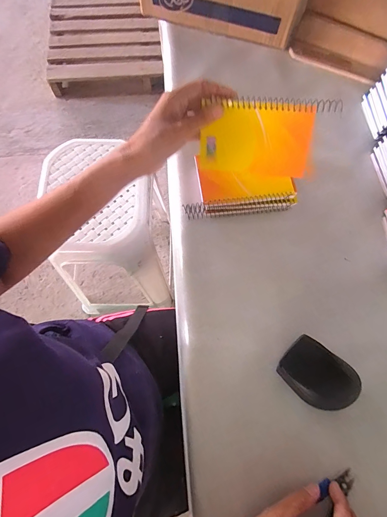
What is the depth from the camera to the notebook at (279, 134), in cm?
35.8
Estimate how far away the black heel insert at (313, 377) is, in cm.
35.7
